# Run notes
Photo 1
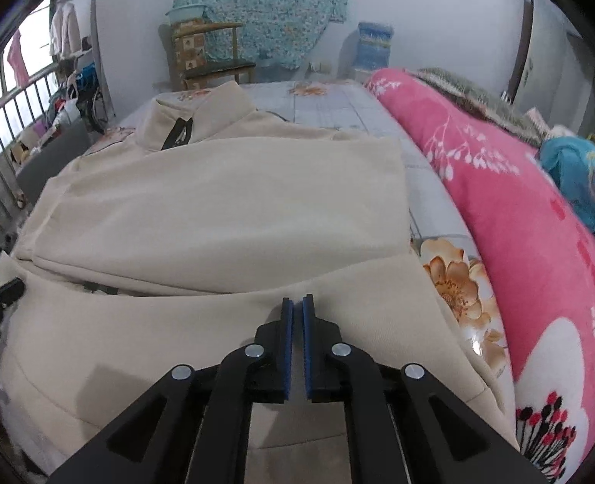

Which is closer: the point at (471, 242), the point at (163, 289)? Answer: point at (163, 289)
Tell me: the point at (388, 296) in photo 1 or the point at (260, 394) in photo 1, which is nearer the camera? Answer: point at (260, 394) in photo 1
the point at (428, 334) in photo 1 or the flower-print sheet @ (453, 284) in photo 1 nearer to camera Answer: point at (428, 334) in photo 1
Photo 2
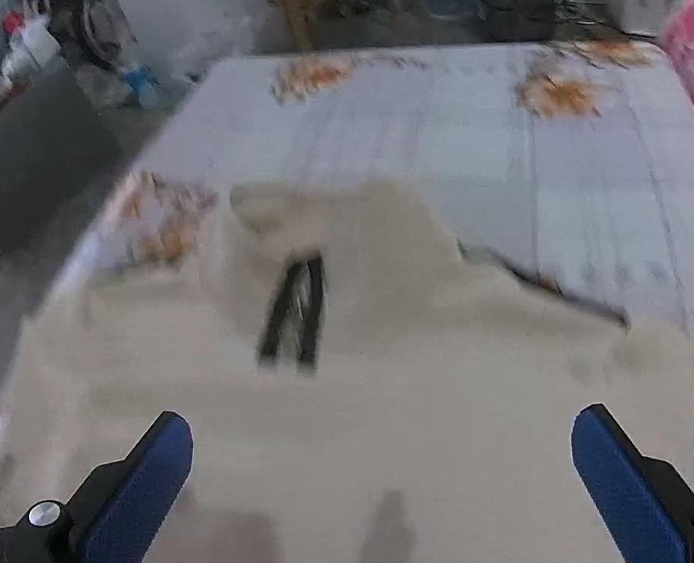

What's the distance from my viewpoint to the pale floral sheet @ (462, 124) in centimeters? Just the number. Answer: 39.9
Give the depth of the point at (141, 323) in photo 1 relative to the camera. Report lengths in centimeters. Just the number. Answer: 11.3
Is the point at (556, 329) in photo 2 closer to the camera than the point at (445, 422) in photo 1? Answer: nope
